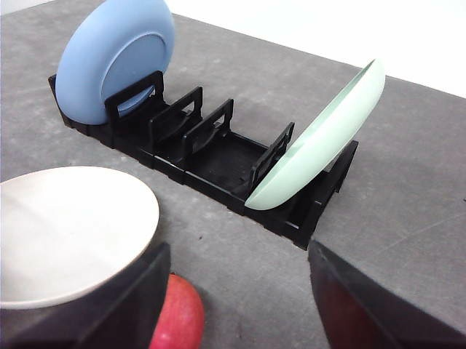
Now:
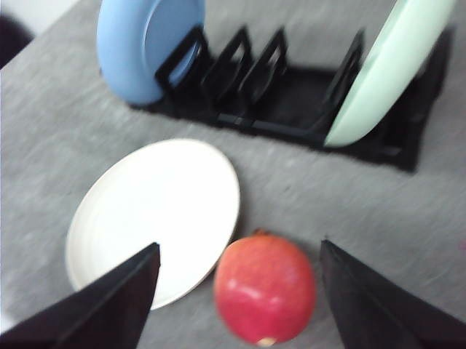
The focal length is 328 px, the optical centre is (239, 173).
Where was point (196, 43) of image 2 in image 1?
[152, 87]
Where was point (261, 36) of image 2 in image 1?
[211, 100]
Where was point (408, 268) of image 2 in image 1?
[286, 329]
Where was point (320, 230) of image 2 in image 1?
[220, 282]
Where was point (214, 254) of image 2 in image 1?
hidden
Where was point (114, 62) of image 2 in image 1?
[71, 78]
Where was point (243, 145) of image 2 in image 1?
[170, 189]
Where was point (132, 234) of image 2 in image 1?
[28, 248]
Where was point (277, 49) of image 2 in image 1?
[224, 115]
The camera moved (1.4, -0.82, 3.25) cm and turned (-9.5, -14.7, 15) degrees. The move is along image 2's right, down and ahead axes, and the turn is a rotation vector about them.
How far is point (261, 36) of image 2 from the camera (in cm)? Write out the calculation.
In image 1: (211, 100)
Lens distortion: small
Without the rotation = (211, 100) rotated by (9.5, 14.7, -15) degrees = (269, 39)
Shift in x = 269 - 261 = 8 px, too small to triangulate
Depth by eye ≈ 50.8 cm
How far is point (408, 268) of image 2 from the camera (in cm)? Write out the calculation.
In image 1: (286, 329)
Lens distortion: small
Without the rotation = (286, 329) rotated by (9.5, 14.7, -15) degrees = (405, 249)
Shift in y = 249 - 268 = -19 px
Pixels from centre = 249 - 173 = 76 px
Depth = (focal length * move down - pixels from centre * move ahead) / shift = (328 * (-0.82) - 76 * 3.25) / (-19) = (-268.96 - 247) / (-19) = -515.96 / (-19) = 27.2 cm
